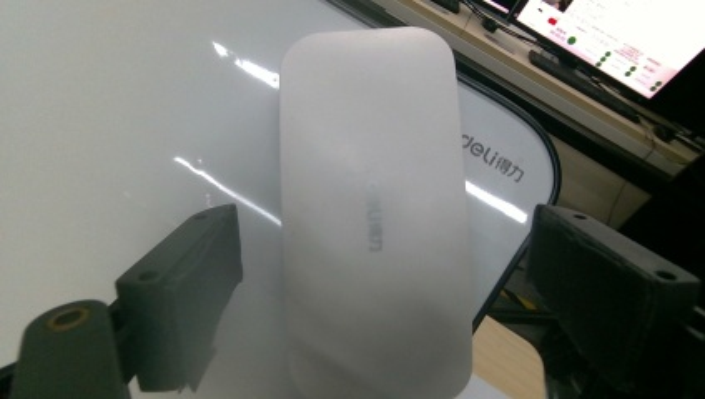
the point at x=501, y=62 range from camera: 126 cm
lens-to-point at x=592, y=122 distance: 122 cm
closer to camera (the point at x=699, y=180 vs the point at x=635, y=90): The point at x=699, y=180
